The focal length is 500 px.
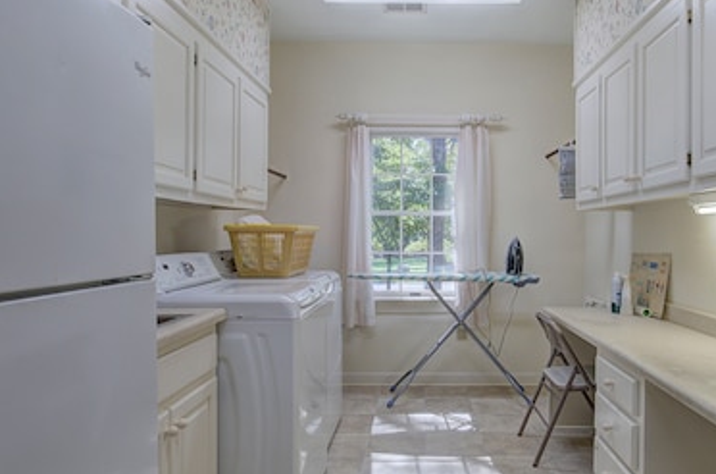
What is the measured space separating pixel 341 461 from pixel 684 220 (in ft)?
6.70

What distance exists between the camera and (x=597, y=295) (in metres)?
3.22

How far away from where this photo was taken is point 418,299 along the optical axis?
3762 millimetres

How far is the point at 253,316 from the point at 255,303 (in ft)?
0.16

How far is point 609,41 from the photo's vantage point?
2.31 m

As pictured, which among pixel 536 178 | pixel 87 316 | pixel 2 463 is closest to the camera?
pixel 2 463

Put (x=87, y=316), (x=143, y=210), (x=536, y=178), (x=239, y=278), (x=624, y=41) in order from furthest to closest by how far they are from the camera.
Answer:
(x=536, y=178) → (x=239, y=278) → (x=624, y=41) → (x=143, y=210) → (x=87, y=316)

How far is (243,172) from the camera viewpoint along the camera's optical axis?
2779 mm

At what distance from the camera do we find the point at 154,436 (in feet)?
3.30

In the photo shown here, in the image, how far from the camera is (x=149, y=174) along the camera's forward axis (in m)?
1.00

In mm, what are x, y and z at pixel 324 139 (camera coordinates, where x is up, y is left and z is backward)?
(738, 221, -3852)

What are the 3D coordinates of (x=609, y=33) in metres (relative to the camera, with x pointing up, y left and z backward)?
(1.01, -1.26, -2.31)

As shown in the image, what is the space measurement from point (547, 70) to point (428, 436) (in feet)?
9.05

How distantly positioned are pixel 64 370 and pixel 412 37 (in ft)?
11.2

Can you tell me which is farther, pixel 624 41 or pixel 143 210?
pixel 624 41

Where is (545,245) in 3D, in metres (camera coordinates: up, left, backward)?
(-0.07, -1.46, -3.65)

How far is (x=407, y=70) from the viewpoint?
3.76 m

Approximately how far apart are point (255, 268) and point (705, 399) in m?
2.17

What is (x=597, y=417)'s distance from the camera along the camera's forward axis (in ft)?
6.51

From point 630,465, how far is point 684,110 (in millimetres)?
1260

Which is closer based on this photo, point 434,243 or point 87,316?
point 87,316

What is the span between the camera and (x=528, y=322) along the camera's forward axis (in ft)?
12.0
